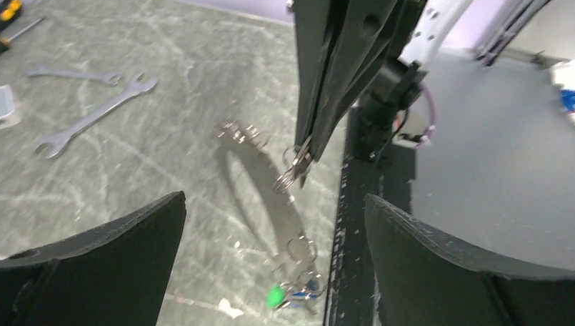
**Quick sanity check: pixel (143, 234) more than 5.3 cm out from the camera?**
yes

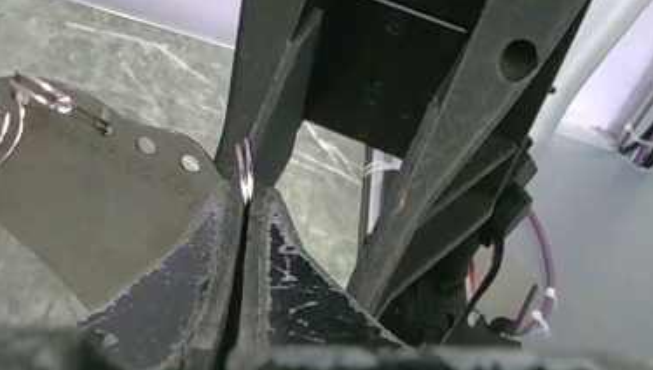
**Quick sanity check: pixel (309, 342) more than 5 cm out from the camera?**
yes

